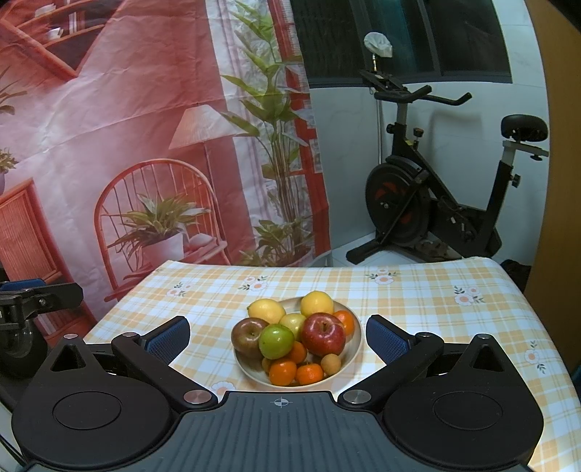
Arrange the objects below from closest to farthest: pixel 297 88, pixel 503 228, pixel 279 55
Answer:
pixel 279 55 → pixel 297 88 → pixel 503 228

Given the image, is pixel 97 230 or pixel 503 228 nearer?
pixel 97 230

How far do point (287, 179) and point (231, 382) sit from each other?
31.98 inches

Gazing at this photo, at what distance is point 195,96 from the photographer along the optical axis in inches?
28.01

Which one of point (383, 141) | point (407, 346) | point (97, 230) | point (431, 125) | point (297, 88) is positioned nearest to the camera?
point (407, 346)

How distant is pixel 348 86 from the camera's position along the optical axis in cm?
135.3

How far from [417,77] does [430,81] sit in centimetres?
15.6

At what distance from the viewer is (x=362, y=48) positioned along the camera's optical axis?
137.0cm

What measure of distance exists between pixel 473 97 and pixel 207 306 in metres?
1.420

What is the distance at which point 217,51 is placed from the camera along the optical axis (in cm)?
69.4

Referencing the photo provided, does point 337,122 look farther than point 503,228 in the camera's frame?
Yes

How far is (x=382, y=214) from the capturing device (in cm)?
144.8

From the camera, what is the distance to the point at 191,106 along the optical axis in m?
0.717

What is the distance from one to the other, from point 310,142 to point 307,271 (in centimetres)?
65.0

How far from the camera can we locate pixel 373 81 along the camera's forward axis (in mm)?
1036

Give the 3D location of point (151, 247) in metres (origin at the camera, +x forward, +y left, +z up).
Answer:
(0.775, 0.391, 0.021)

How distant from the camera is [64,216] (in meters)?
0.578

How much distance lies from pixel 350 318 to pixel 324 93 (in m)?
1.338

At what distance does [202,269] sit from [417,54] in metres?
1.711

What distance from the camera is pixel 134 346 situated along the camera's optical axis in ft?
0.253

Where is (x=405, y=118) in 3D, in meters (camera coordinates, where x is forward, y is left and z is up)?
(1.077, -0.606, 0.646)

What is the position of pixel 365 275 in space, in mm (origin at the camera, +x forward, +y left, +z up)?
(541, -180, -45)

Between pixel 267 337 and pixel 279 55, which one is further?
pixel 279 55
